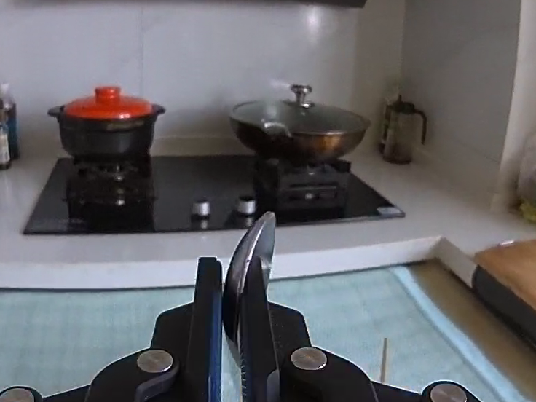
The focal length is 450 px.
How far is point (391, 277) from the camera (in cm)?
77.0
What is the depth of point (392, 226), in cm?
85.6
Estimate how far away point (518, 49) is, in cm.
83.5
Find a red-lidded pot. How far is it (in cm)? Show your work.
Position in the image: (105, 125)
Edges: (57, 120), (154, 126)
Size in pixels = sqrt((154 - 57)^2 + (126 - 120)^2) = 97 px
True size ≈ 20.4 cm
Distance from the camera = focal length * true size / size in pixels = 450 * 20.4 / 97 = 94.6 cm
